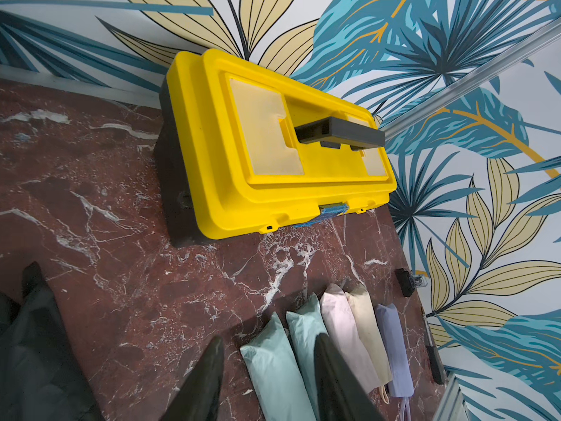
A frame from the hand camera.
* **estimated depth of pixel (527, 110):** 604 mm
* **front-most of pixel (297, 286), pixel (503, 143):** pixel (297, 286)
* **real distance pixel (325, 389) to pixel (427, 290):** 862 mm
